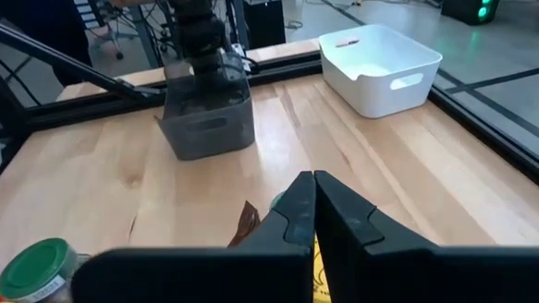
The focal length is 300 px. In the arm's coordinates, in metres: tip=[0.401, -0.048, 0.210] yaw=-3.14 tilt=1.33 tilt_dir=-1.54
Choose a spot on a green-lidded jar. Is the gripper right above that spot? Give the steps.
Green-lidded jar: at (33, 281)
Spot straight below the gripper: below the picture
Offset right in the picture ≈ -0.191 m
Offset up in the picture ≈ 0.033 m
Picture right, in the arm's axes = (cos(yaw), sin(yaw)) = (cos(-3.14), sin(-3.14)) = (-1.000, -0.002)
Picture up, in the arm's axes = (-sin(yaw), cos(yaw)) = (0.002, -1.000)
Move = offset right * picture right + offset up * picture up = -0.191 * (-1.000, -0.002) + 0.033 * (0.002, -1.000) = (0.191, -0.033) m
Target = tip + move = (0.401, -0.048) + (0.191, -0.033) = (0.592, -0.081) m
Length of the move = sqrt(0.191^2 + (-0.033)^2) = 0.194 m
Lined up (within 0.02 m)? 0.194 >= 0.02, so no
